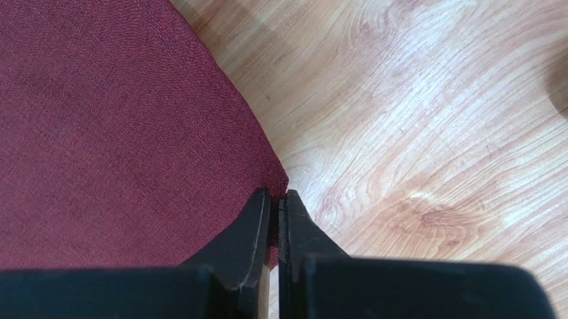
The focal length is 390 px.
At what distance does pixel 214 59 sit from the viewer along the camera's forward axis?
16.5cm

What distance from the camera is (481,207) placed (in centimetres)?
18.4

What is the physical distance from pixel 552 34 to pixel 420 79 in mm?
51

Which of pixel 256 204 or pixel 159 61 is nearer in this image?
pixel 256 204

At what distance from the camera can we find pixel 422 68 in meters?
0.162

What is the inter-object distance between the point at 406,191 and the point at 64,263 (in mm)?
193

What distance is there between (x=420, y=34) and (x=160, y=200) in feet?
0.468

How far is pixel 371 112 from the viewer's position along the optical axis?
17.1 centimetres

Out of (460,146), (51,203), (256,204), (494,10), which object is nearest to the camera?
(256,204)

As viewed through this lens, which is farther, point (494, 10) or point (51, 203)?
point (51, 203)

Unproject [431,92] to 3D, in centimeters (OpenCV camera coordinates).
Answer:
(6.3, -2.9, 16.5)

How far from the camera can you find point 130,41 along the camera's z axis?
6.45 inches

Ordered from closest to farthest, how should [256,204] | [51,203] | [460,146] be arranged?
1. [256,204]
2. [460,146]
3. [51,203]

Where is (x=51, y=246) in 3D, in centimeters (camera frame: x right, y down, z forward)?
(-13.2, 4.9, 21.4)

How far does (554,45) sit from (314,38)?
9.5 centimetres

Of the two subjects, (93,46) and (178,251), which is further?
(178,251)

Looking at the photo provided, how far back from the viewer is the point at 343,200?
0.621 feet

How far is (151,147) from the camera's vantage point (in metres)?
0.182

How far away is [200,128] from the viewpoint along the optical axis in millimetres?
175

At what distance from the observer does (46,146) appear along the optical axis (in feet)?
0.620

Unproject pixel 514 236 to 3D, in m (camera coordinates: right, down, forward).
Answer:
(0.111, 0.037, 0.188)

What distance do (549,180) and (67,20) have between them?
0.227m

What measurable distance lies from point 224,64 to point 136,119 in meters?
0.049
